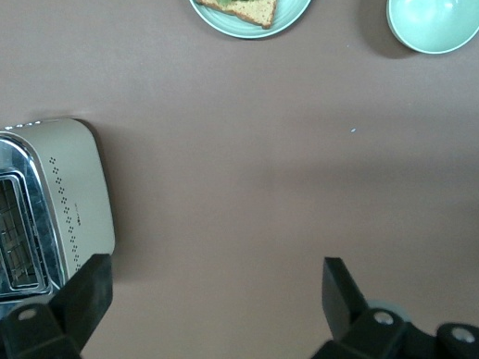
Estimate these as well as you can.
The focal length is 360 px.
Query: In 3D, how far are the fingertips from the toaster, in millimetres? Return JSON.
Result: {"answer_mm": 340}
